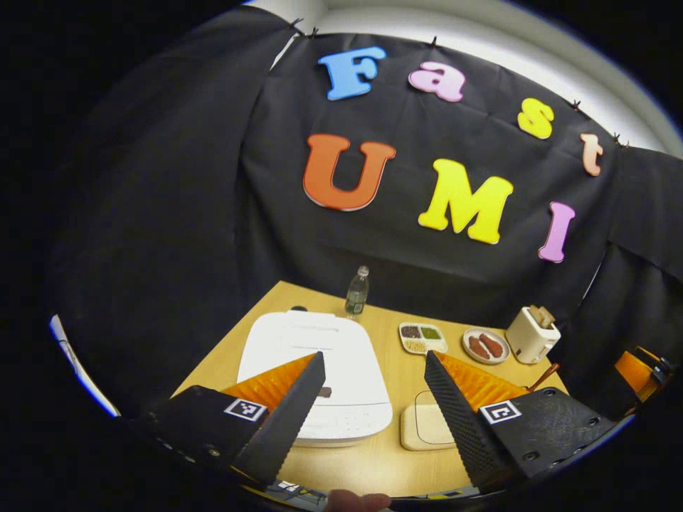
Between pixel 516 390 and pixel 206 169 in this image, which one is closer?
pixel 516 390

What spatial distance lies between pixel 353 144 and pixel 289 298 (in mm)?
639

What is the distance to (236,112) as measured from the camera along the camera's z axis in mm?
585

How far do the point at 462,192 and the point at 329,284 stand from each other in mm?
639

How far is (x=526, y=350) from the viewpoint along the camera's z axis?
1.618 feet

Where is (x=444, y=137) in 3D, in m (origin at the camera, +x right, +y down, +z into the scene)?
(0.339, -0.482, 0.640)

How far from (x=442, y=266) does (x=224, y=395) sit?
842 mm

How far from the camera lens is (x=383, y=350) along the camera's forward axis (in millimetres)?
572

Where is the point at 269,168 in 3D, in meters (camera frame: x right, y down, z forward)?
(-0.278, -0.361, 0.762)

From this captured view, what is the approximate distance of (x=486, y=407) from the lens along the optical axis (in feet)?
0.19

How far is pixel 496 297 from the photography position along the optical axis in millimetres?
787

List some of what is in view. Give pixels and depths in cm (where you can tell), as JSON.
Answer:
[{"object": "toaster", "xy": [531, 333], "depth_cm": 50.1}, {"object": "water bottle", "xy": [356, 291]}, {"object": "bench", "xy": [385, 462]}]

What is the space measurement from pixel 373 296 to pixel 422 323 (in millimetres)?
243

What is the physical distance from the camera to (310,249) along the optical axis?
2.811 feet

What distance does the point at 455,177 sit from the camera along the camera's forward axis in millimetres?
686

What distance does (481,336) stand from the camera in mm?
628

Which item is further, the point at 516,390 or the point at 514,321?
the point at 514,321
